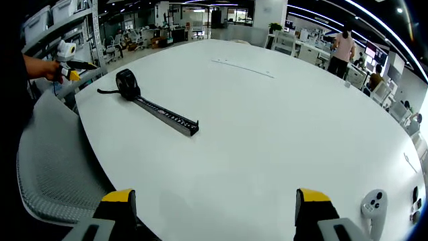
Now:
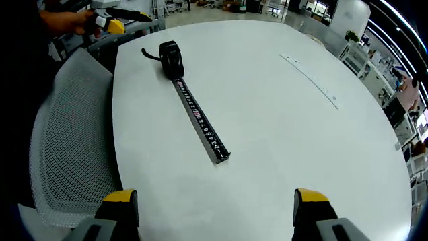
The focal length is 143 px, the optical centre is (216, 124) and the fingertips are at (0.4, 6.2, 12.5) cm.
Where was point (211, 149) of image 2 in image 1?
[183, 127]
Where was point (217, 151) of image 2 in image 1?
[188, 126]
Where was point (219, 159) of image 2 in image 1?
[192, 132]
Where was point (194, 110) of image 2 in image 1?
[158, 111]
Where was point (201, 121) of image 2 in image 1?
[167, 114]
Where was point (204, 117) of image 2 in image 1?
[168, 111]
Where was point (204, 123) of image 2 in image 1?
[169, 114]
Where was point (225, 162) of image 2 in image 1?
[197, 133]
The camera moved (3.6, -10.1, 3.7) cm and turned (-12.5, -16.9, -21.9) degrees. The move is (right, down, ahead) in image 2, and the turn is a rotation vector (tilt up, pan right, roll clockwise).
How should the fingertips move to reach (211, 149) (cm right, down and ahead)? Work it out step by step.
Match in image 1: (183, 127)
Lens distortion: small
Corrected for the turn = (183, 127) rotated by (12.5, 16.9, 21.9) degrees = (232, 92)
Parallax in y = 92 − 149 = -57 px
Pixels from centre = 92 − 124 = -32 px
Depth = (focal length × move down − pixels from centre × move ahead) ÷ parallax = (143 × (-10.1) − (-32) × 3.7) ÷ (-57) = (-1444.3 − (-118.4)) ÷ (-57) = -1325.9 ÷ (-57) = 23.3 cm
Right of the camera = (x − centre x) × depth ÷ focal length = (211 − 216) × 23.3 ÷ 143 = -0.8 cm
Down from the camera = (y − centre y) × depth ÷ focal length = (149 − 124) × 23.3 ÷ 143 = 4.1 cm
From the fingertips = (right, down, depth) − fingertips = (-0.8, 4.1, 23.3) − (0.4, 6.2, 12.5) = (-1.2, -2.1, 10.8) cm
Between the fingers? no
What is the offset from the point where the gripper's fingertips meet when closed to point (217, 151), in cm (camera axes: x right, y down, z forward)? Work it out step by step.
Match in image 1: (188, 126)
Lens distortion: small
Corrected for the turn = (188, 126) rotated by (12.5, 16.9, 21.9) degrees = (237, 92)
Parallax in y = 92 − 151 = -59 px
Pixels from centre = 92 − 124 = -32 px
Depth = (focal length × move down − pixels from centre × move ahead) ÷ parallax = (143 × (-10.1) − (-32) × 3.7) ÷ (-59) = (-1444.3 − (-118.4)) ÷ (-59) = -1325.9 ÷ (-59) = 22.5 cm
Right of the camera = (x − centre x) × depth ÷ focal length = (217 − 216) × 22.5 ÷ 143 = 0.2 cm
Down from the camera = (y − centre y) × depth ÷ focal length = (151 − 124) × 22.5 ÷ 143 = 4.2 cm
From the fingertips = (right, down, depth) − fingertips = (0.2, 4.2, 22.5) − (0.4, 6.2, 12.5) = (-0.2, -2.0, 10.0) cm
Between the fingers? no
